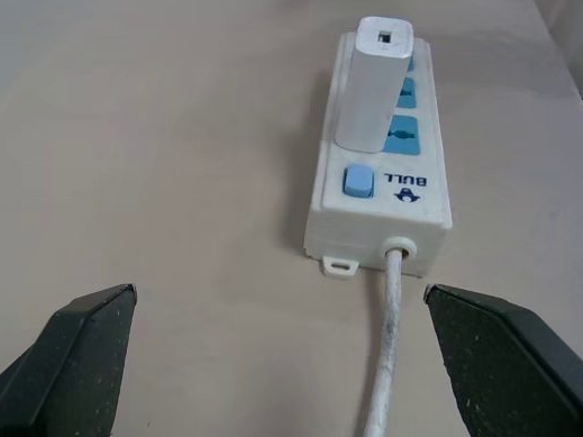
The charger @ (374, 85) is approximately 20 mm in width.
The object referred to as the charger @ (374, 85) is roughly 51 mm long.
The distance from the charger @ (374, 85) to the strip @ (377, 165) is 31 mm.
